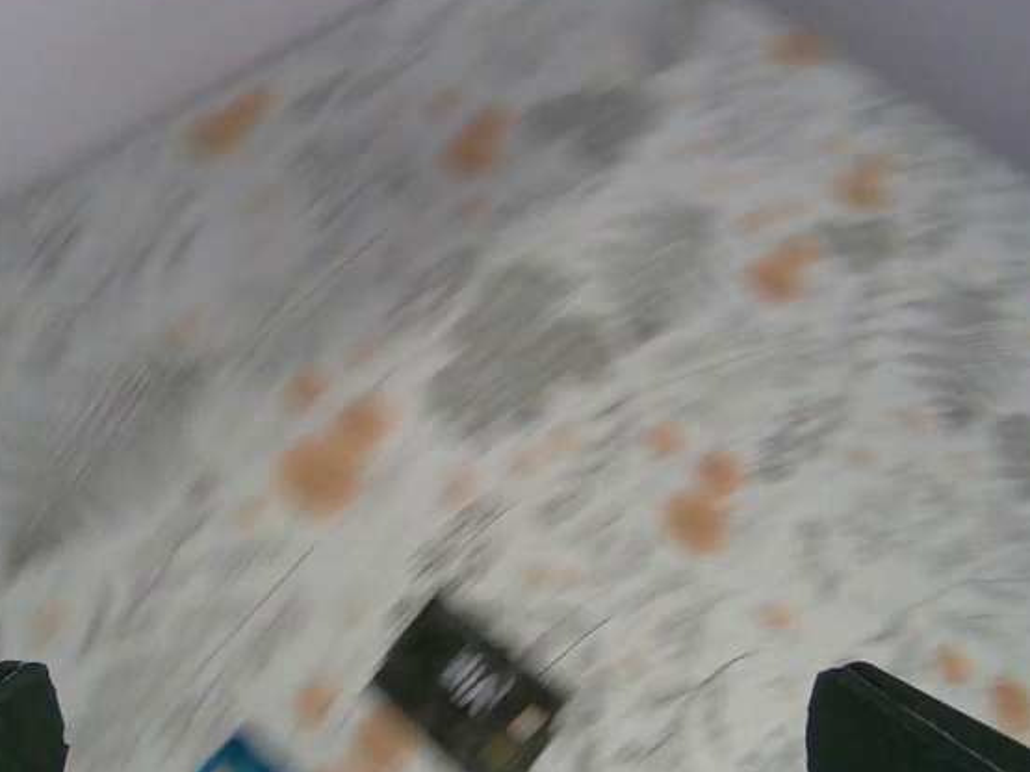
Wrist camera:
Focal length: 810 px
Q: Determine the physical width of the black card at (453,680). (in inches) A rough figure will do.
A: approximately 2 inches
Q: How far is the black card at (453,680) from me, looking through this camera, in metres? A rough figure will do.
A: approximately 0.40 metres
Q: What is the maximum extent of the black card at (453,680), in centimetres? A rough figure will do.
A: approximately 9 centimetres
